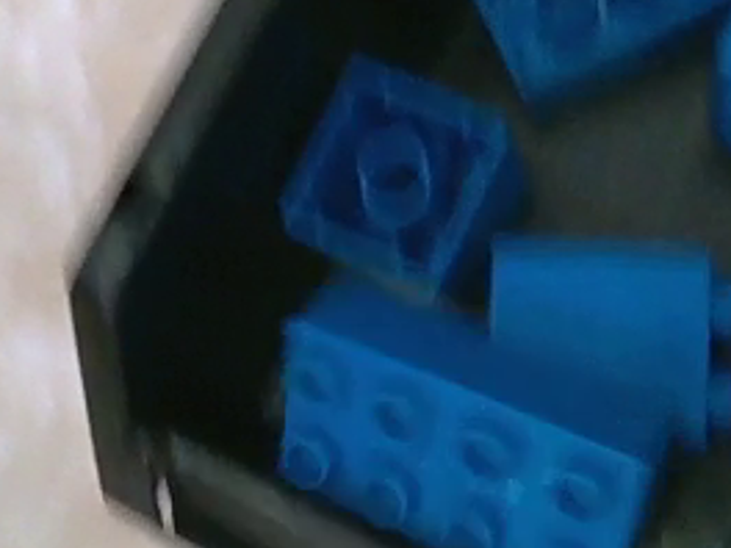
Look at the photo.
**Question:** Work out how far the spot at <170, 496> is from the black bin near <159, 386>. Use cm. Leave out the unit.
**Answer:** 2.4

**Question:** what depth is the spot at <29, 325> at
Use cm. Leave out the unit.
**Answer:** 26.1

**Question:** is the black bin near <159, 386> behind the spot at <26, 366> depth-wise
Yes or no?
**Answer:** no

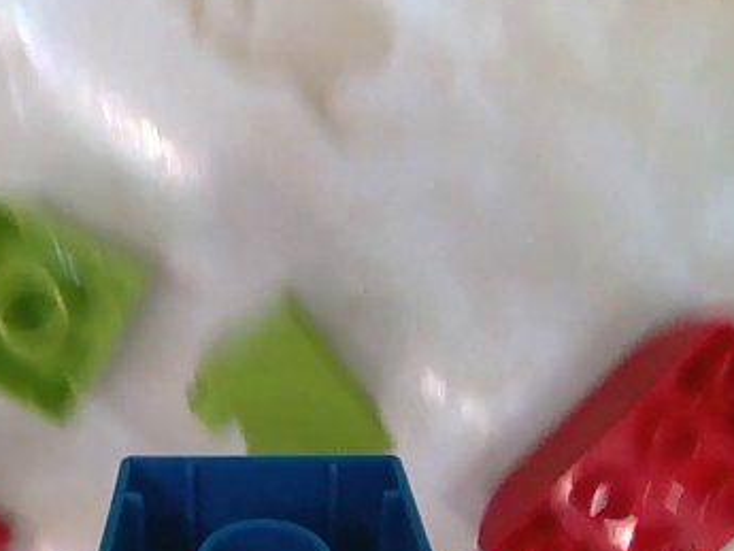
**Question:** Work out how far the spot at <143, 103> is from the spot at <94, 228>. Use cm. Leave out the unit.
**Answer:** 2.7

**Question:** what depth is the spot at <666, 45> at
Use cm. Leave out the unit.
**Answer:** 17.3

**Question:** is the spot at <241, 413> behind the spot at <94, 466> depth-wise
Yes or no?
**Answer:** no

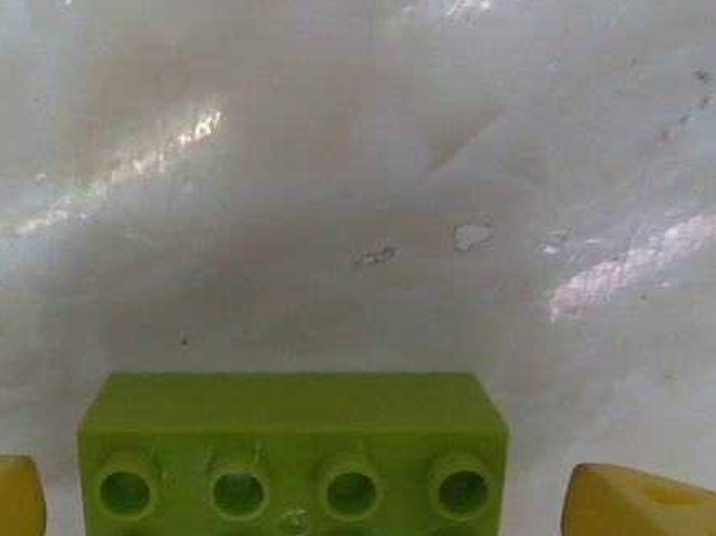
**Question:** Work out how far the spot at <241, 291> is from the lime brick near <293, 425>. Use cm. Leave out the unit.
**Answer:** 2.4

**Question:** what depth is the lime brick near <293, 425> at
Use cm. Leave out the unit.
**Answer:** 9.6

